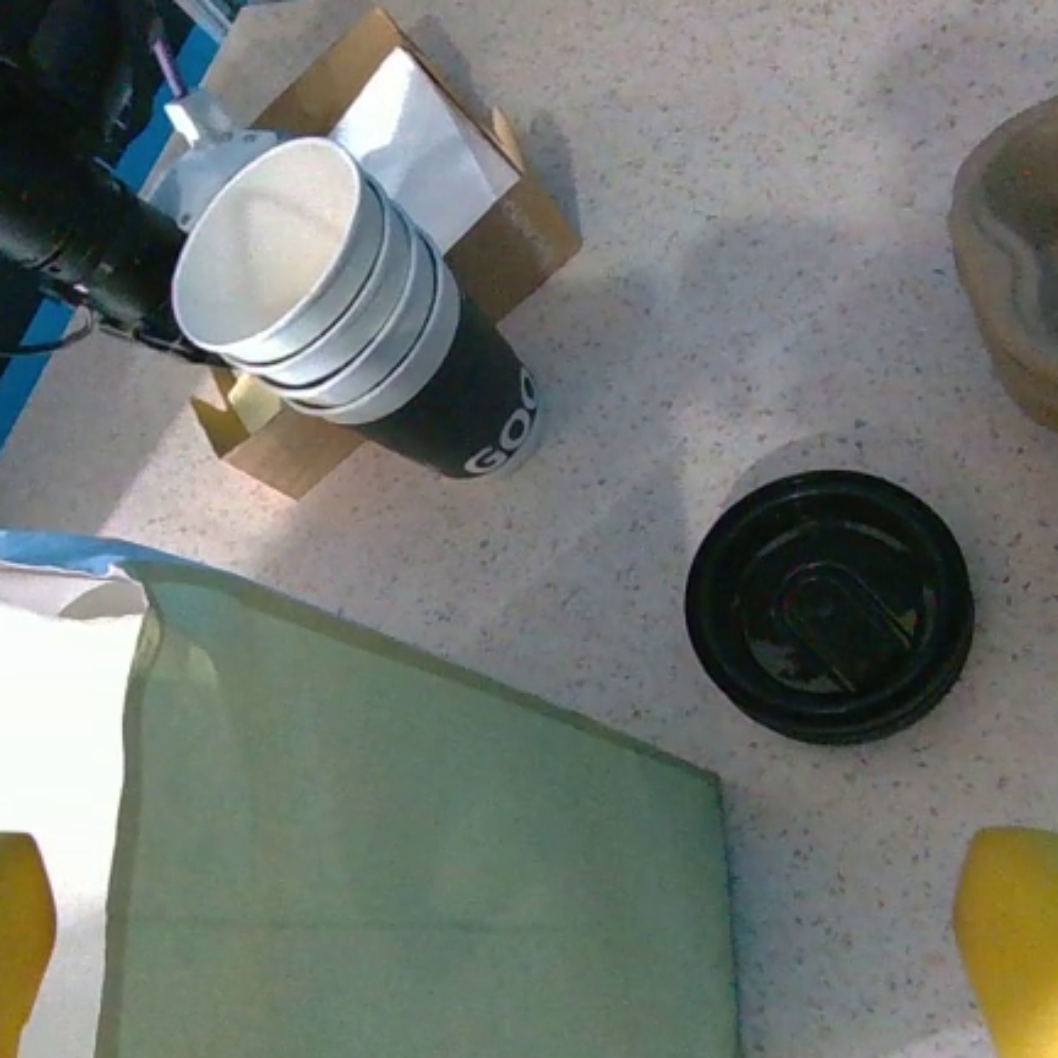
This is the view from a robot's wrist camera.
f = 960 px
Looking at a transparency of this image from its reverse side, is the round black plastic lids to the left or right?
left

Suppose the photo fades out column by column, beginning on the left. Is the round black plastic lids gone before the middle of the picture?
no

